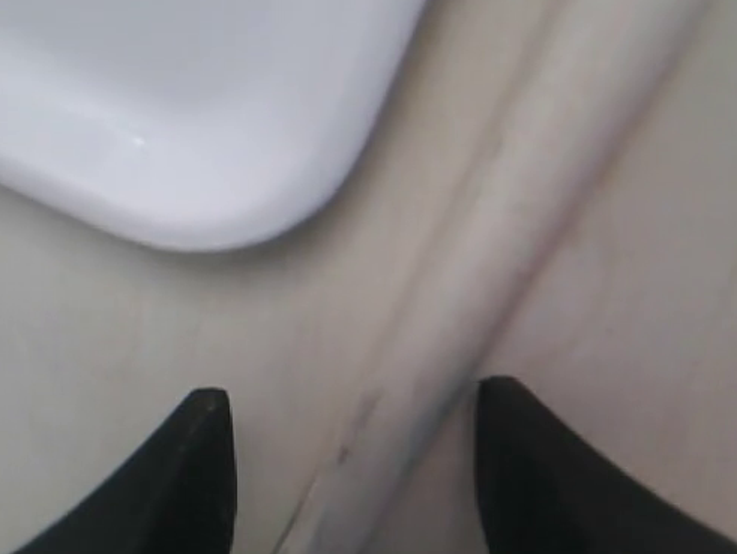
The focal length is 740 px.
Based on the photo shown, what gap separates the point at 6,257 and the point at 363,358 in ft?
0.23

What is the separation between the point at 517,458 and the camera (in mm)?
98

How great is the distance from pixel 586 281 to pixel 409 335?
0.097 ft

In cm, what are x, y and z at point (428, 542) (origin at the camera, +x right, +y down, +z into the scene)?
(1.2, 5.2, 15.1)

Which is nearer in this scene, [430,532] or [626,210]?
[626,210]

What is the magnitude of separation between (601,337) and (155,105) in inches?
3.01

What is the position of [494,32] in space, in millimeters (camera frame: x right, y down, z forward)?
(16, -31, 94)

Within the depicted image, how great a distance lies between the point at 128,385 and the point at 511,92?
0.313ft

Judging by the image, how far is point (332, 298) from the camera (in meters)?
0.12

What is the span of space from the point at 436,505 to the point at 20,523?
0.356 ft

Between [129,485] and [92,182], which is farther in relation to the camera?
[92,182]

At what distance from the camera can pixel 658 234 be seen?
104 millimetres

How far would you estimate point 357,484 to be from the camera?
14.1 centimetres

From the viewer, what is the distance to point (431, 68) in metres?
0.10

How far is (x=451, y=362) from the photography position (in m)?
0.12

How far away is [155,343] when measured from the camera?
0.14 m

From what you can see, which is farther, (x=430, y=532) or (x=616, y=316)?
(x=430, y=532)

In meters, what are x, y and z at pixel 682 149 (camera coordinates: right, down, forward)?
(0.040, -0.016, 0.097)

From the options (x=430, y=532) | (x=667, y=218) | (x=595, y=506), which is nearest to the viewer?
(x=595, y=506)

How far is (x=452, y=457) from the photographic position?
0.448ft

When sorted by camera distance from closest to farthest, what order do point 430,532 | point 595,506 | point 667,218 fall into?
point 595,506 → point 667,218 → point 430,532

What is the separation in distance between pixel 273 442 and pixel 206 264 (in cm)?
4.1

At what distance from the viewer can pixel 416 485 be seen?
5.61 inches
